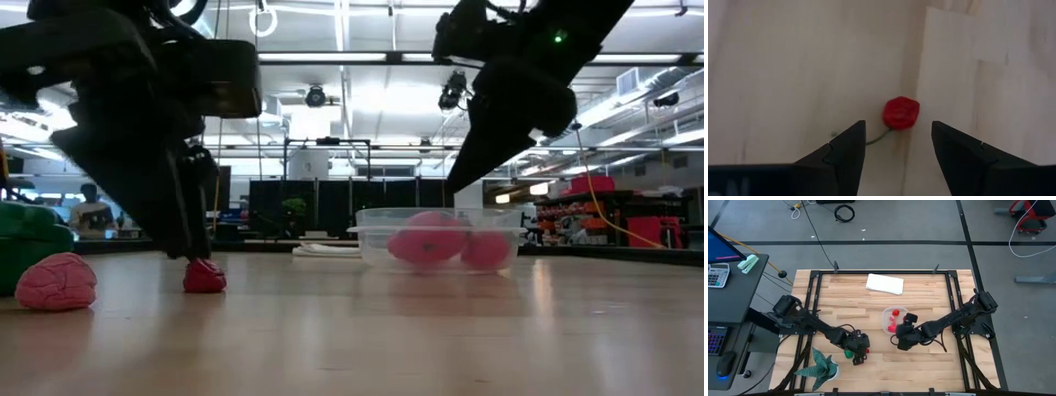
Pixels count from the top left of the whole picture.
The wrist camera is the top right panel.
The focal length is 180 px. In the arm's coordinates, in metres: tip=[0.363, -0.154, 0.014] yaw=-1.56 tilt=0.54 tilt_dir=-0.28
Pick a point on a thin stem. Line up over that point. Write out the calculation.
Thin stem: at (879, 138)
Going straight down, the gripper lands at: (895, 130)
Offset right in the picture ~ -0.010 m
Offset up in the picture ~ -0.006 m
Picture right, in the arm's axes = (cos(yaw), sin(yaw)) = (cos(-1.56), sin(-1.56)) = (0.011, -1.000)
Picture up, in the arm's axes = (-sin(yaw), cos(yaw)) = (1.000, 0.011)
Move = offset right * picture right + offset up * picture up = -0.010 * (0.011, -1.000) + (-0.006) * (1.000, 0.011) = (-0.006, 0.010) m
Goal = tip + move = (0.363, -0.154) + (-0.006, 0.010) = (0.357, -0.144) m
Distance to move = sqrt((-0.006)**2 + 0.010**2) = 0.012 m
Lined up to begin with (within 0.02 m)? 0.012 < 0.02, so yes
